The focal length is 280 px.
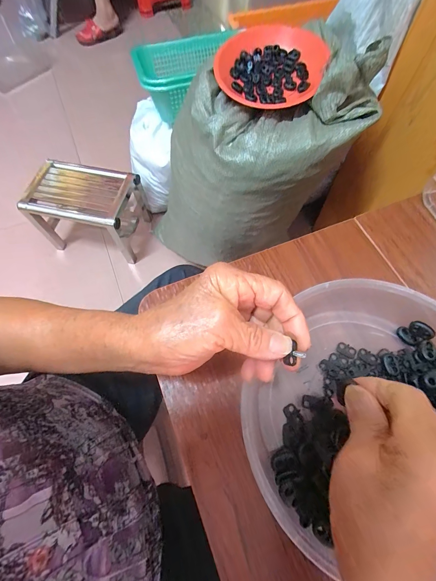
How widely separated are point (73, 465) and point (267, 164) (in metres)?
0.47

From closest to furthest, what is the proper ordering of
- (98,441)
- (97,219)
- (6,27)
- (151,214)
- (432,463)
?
1. (432,463)
2. (98,441)
3. (97,219)
4. (151,214)
5. (6,27)

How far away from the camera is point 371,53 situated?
40.6cm

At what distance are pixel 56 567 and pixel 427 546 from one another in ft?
0.70

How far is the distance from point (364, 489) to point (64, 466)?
0.751ft

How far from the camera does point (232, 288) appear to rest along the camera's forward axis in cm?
18.4

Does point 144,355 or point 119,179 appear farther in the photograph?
point 119,179

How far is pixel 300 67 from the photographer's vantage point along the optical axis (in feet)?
1.64

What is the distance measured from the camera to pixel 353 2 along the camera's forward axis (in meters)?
0.50

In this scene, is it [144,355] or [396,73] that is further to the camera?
[396,73]

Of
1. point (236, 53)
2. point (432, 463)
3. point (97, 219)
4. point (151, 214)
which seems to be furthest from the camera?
point (151, 214)

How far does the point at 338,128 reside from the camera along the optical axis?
1.467 feet

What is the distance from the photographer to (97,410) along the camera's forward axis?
335mm

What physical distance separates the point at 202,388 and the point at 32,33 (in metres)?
2.33

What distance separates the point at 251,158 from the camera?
0.47m

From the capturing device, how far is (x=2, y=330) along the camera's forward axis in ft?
0.77

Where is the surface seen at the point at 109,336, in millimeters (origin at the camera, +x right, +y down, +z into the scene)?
(-76, 32, 193)

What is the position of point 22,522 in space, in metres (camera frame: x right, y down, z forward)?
(-0.128, 0.152, 0.180)

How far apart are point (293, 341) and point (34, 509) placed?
21.0cm

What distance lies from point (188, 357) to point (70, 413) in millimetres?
200

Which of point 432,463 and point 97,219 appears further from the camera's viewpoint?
point 97,219

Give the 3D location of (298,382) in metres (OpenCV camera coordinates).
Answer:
(0.079, 0.089, 0.267)

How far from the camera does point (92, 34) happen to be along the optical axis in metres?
1.57
